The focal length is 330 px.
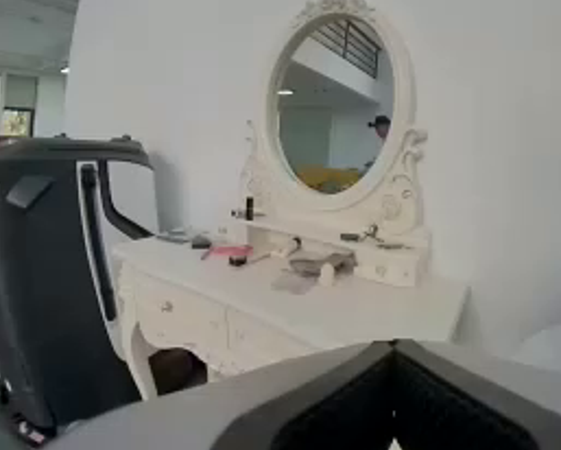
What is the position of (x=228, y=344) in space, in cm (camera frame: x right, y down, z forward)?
(-13.3, 28.5, 81.7)

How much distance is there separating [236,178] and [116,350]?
2.559ft

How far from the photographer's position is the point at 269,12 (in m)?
1.055

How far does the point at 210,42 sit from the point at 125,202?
68.6cm

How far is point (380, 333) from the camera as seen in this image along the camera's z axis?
23.69 inches

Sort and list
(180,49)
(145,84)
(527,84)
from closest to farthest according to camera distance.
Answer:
(527,84) < (180,49) < (145,84)

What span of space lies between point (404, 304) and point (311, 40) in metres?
0.871

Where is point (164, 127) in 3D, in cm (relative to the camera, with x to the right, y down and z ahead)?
(-53.3, -42.1, 149.7)

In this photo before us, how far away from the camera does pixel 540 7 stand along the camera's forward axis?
21.47 inches

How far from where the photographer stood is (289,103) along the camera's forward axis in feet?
3.599

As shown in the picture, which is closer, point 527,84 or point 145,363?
point 527,84

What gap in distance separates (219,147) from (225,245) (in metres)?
0.420

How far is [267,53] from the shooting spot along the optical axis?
1.082 metres

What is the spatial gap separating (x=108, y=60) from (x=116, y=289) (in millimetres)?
1394

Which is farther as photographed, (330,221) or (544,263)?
(330,221)

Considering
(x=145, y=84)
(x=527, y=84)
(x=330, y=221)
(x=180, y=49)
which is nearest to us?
(x=527, y=84)

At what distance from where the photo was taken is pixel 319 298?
0.754 meters

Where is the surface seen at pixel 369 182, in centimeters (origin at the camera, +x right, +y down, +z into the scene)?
(25.2, -12.2, 92.0)

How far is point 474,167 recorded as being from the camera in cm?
73.5

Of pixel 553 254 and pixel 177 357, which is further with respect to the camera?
pixel 177 357

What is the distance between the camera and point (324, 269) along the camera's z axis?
0.815m

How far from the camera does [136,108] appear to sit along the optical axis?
164.7 centimetres

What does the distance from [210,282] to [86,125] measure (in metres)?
1.839
